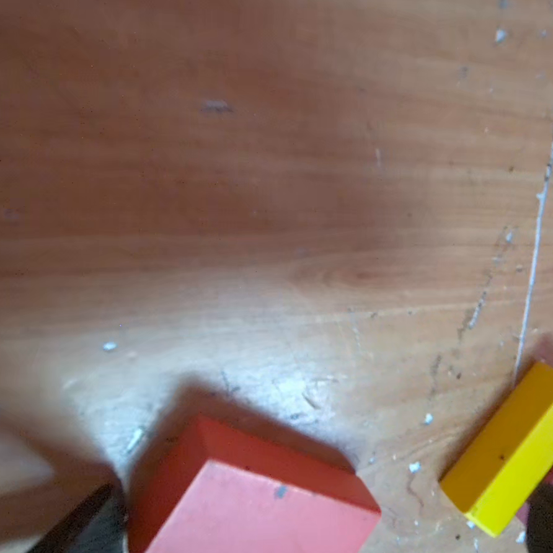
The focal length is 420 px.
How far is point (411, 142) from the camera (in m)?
0.10
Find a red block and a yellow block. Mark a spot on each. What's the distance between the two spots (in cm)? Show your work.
Red block: pixel (249, 516), depth ≈ 9.5 cm
Yellow block: pixel (488, 485), depth ≈ 14.0 cm
Offset in the image plane ≈ 7.4 cm
Depth offset = 14.0 − 9.5 = 4.5 cm
Distance = √(offset in the image plane² + depth offset²) = √(7.4² + 4.5²) = 8.7 cm
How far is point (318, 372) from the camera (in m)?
0.11
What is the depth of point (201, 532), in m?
0.09
